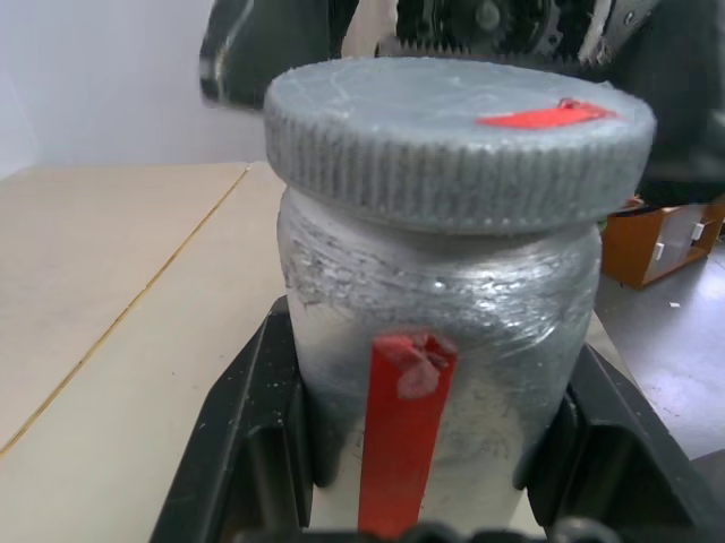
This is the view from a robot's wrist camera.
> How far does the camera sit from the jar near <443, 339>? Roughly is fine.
Maybe 5 cm.
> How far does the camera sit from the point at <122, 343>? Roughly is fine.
Maybe 34 cm.
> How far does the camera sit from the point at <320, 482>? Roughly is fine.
Maybe 7 cm.
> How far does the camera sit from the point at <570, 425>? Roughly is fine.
Maybe 6 cm.
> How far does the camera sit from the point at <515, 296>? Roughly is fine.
Maybe 5 cm.
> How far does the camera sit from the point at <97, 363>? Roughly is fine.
Maybe 32 cm.
